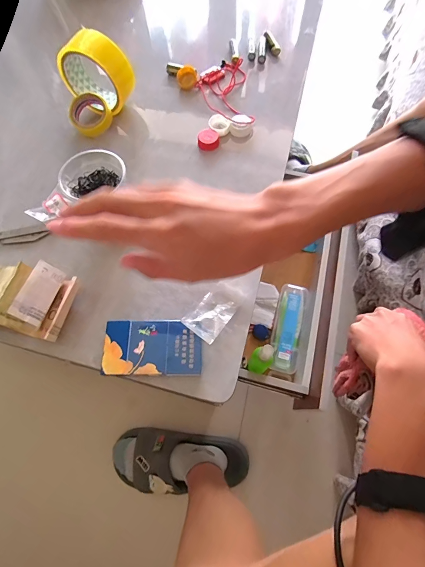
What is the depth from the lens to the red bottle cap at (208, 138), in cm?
43.8
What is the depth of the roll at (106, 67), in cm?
43.0
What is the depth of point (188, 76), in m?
0.477
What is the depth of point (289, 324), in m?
0.560
